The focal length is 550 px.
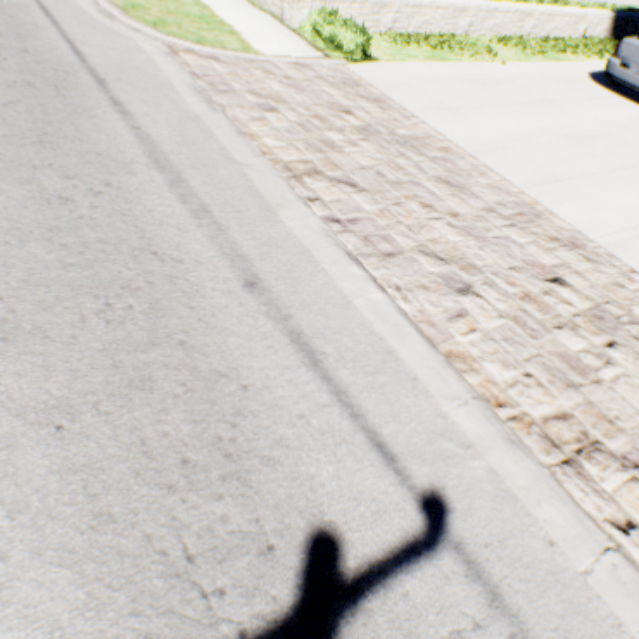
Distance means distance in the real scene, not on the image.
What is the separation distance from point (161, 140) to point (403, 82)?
17.2 ft

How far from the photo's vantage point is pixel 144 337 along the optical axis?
4378 mm

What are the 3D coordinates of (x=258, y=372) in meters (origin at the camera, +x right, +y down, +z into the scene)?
(-0.45, 0.38, 4.30)

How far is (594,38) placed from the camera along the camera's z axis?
15643 millimetres

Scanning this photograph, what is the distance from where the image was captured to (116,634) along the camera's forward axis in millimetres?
2968

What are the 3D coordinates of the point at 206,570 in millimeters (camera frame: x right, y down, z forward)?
(-608, 1354, 3236)

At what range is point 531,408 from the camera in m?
4.44

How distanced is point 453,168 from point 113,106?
4.63m

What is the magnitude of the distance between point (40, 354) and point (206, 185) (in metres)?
2.73

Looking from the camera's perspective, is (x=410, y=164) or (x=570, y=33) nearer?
(x=410, y=164)

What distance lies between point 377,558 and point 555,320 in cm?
301

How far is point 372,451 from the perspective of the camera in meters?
3.94

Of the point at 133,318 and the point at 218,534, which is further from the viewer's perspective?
the point at 133,318

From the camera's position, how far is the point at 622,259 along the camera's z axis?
6422 millimetres

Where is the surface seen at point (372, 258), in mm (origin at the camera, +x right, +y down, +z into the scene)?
(545, -641, 5562)

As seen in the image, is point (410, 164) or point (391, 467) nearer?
point (391, 467)

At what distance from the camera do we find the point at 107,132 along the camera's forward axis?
6.60 metres

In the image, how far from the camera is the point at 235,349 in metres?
4.43

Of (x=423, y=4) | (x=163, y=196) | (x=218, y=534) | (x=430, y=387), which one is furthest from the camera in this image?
(x=423, y=4)

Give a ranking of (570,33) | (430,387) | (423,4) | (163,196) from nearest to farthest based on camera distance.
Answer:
(430,387) < (163,196) < (423,4) < (570,33)

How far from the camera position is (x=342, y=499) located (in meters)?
3.65

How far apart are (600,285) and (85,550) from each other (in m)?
5.35

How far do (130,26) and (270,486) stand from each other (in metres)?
9.08
